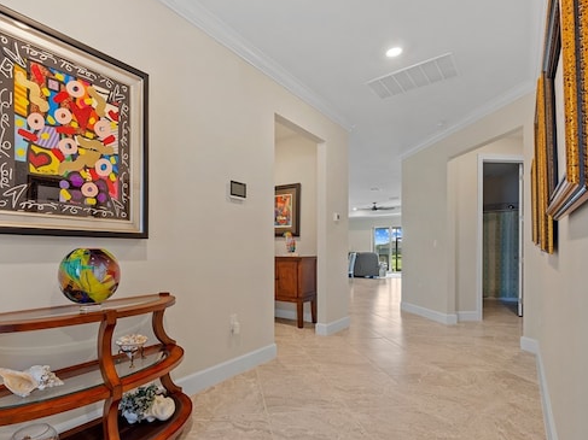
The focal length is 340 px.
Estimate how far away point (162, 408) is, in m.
1.713
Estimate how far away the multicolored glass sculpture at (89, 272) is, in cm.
141.4
